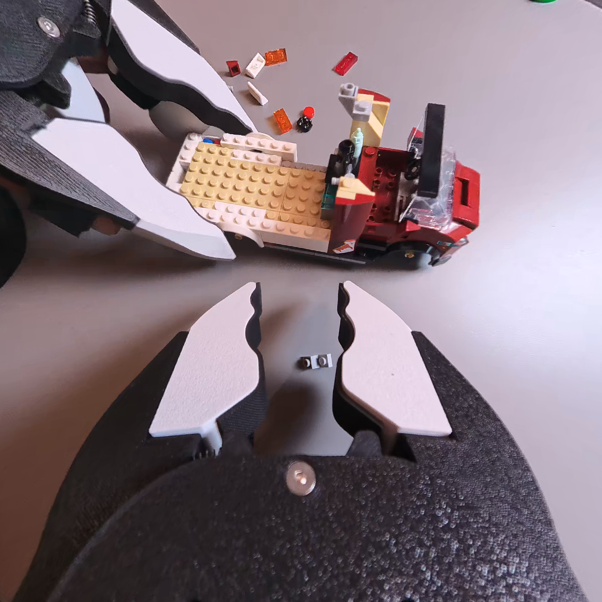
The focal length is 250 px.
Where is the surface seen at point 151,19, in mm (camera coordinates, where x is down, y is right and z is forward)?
(-135, -71, 121)

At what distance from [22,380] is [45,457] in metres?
0.055

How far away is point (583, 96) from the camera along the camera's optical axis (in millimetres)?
172

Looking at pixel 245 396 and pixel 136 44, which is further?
pixel 136 44

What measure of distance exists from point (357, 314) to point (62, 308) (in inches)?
8.24

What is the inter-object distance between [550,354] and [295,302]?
15.8 centimetres

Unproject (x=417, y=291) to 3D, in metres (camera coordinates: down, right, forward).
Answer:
(-0.006, 0.075, 0.164)

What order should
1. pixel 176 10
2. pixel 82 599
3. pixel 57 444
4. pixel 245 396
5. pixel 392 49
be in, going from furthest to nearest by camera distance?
pixel 176 10
pixel 392 49
pixel 57 444
pixel 245 396
pixel 82 599

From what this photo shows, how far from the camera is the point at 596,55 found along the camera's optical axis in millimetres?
175

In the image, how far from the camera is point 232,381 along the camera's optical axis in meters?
0.074

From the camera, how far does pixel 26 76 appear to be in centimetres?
8.8

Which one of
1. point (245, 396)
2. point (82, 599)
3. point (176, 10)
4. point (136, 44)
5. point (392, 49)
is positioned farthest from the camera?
point (176, 10)

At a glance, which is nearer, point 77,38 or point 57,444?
point 77,38

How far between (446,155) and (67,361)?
0.870 ft

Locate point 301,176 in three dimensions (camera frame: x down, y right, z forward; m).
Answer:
(-0.075, 0.000, 0.153)

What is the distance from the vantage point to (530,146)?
0.558 feet

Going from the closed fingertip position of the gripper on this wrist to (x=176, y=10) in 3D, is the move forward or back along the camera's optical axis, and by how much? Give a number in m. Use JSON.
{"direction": "forward", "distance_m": 0.064}

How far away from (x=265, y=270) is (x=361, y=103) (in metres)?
0.104

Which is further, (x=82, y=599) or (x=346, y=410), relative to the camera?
(x=346, y=410)

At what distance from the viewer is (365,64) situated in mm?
188

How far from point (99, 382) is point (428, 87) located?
1.018ft

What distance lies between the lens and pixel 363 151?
0.128 m

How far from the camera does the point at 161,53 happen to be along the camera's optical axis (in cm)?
12.4

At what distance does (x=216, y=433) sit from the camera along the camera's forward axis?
64 millimetres

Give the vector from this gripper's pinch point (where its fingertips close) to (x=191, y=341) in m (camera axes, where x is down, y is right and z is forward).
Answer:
(0.022, -0.038, -0.056)

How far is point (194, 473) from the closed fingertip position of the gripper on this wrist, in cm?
10.5

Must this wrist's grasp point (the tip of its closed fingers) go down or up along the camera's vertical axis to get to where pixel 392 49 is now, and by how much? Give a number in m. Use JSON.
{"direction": "up", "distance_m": 0.179}
